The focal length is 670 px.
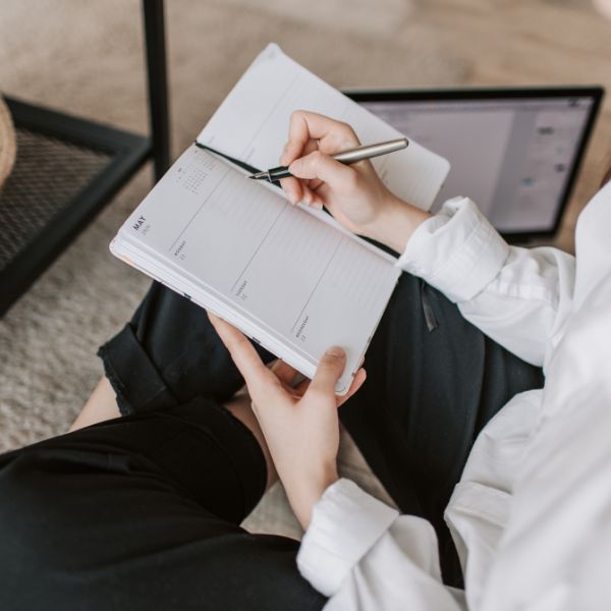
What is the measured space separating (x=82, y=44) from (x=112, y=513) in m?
1.15

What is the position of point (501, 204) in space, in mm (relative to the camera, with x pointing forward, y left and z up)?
(1045, -305, 157)

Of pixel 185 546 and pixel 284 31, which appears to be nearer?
pixel 185 546

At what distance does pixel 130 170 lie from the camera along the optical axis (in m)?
0.99

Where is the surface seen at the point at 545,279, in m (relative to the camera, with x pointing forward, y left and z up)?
(0.56, -0.20, 0.02)

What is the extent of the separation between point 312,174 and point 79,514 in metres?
0.30

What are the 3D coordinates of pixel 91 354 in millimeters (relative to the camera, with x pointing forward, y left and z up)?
(904, 288, -66)

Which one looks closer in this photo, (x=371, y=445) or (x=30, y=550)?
(x=30, y=550)

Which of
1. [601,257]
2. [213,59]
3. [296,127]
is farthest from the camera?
[213,59]

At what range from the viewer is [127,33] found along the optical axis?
135 cm

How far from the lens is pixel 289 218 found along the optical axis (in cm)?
57

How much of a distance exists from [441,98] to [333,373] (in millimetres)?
548

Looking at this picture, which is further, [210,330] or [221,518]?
[210,330]

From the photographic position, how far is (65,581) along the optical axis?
1.25 ft

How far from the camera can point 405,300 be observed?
59cm

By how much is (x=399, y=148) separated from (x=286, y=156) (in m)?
0.09

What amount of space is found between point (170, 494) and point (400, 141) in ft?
1.06

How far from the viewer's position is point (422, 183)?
0.65 metres

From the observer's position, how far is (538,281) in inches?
22.0

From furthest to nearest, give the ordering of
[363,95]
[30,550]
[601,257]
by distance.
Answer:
[363,95] → [601,257] → [30,550]

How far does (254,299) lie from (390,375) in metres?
0.15

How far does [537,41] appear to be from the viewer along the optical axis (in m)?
1.52

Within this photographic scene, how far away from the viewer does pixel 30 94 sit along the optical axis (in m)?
1.21
